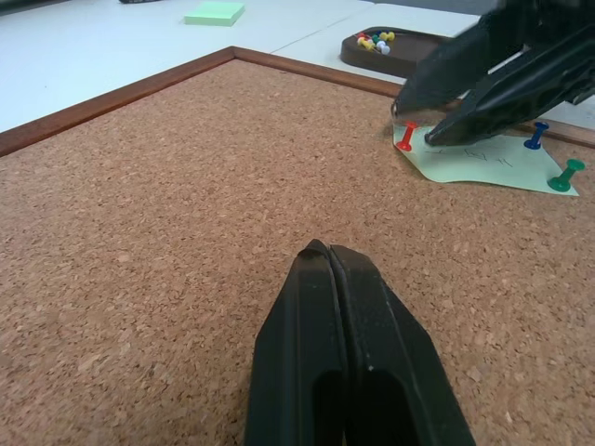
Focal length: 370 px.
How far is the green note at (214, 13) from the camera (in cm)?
41.8
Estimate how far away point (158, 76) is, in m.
0.237
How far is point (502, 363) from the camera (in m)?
0.096
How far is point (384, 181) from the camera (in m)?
0.157
